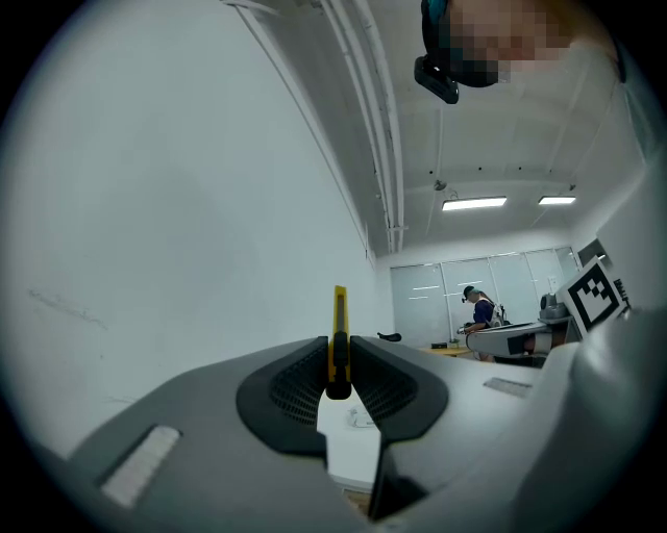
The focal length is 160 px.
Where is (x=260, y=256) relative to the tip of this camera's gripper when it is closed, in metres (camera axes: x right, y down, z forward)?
(-0.213, -0.075, 0.300)

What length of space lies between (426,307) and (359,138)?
119.53 inches

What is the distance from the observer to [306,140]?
723 millimetres

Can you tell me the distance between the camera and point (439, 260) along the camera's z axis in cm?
284.2

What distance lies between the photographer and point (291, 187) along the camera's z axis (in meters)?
0.582

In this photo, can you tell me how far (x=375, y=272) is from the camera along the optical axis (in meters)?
2.954

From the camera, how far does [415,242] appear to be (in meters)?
3.169

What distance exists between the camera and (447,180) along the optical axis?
2.327m

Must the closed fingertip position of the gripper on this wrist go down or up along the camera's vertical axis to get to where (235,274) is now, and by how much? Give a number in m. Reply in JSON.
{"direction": "up", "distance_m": 0.031}

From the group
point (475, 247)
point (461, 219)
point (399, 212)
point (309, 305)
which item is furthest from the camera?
point (461, 219)

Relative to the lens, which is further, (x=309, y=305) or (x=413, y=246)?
(x=413, y=246)

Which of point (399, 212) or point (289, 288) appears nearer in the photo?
point (289, 288)

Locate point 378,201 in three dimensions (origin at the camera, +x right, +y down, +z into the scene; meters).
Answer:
(0.866, -1.235, 2.881)

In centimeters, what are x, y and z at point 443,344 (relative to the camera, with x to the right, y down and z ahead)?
(166.2, 121.7, 196.4)

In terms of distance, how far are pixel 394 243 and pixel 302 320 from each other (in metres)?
2.736

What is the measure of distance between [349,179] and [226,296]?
1821 mm

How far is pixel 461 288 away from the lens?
2.501m

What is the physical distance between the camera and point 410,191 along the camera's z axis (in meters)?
2.676

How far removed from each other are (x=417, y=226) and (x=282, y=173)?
345.0cm

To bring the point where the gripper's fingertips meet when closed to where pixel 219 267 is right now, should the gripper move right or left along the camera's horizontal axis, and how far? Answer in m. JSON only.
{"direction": "left", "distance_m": 0.253}

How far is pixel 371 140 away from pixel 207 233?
1556 mm

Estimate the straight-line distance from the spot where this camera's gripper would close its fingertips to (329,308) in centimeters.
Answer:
72.3

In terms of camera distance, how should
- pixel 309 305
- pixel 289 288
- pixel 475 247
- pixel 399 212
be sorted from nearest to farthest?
pixel 289 288, pixel 309 305, pixel 399 212, pixel 475 247

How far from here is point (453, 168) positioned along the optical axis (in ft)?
6.843

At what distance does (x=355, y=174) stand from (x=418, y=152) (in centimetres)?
116.3

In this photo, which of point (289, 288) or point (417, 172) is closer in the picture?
point (289, 288)

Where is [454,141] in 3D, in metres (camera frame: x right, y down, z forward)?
(1.850, -1.904, 1.677)
